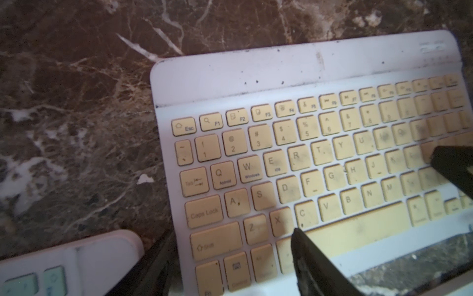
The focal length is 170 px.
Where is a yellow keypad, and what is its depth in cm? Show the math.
Pixel: (284, 107)
Opposite edges: (275, 110), (295, 106)
Size in the image = √((295 − 275)² + (110 − 106)²) = 20 px
Actual size ≈ 1.4 cm
Depth = focal length × actual size ÷ size in the image = 170 × 1.4 ÷ 20 = 11.9 cm
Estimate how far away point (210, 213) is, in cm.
9.6
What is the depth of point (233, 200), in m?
0.10
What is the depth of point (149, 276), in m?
0.07
